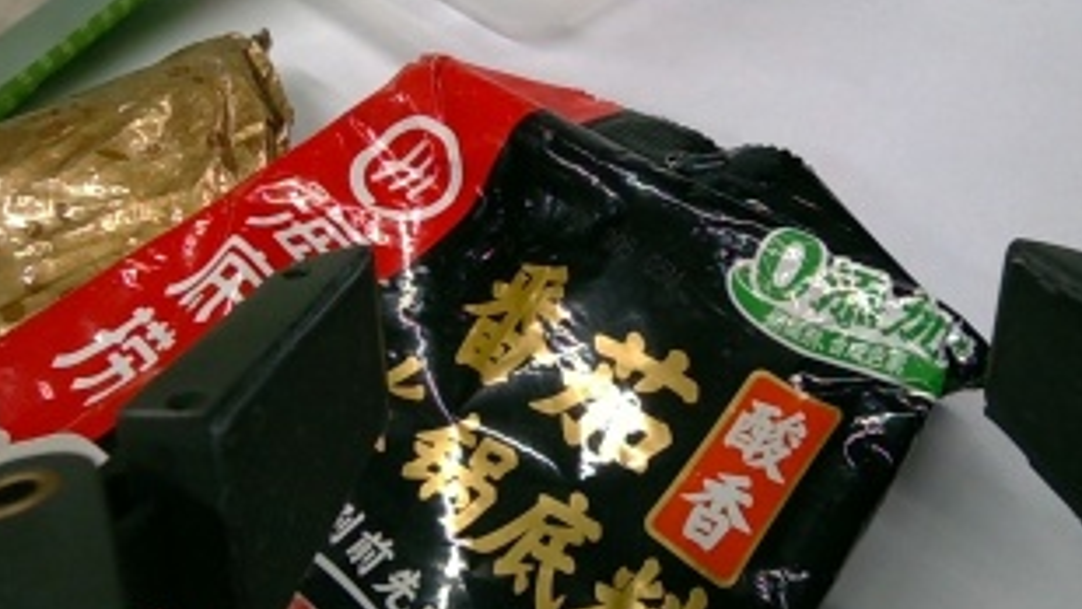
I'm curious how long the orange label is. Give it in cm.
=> Measured along its longest side, the orange label is about 3.1 centimetres.
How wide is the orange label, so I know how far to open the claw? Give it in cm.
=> The real width of the orange label is roughly 1.5 centimetres.
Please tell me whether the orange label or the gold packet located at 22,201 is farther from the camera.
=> Comparing the orange label with the gold packet located at 22,201, the object at greater depth is the gold packet.
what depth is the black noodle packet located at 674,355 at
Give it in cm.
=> In this image, the depth of the black noodle packet located at 674,355 is roughly 12.9 centimetres.
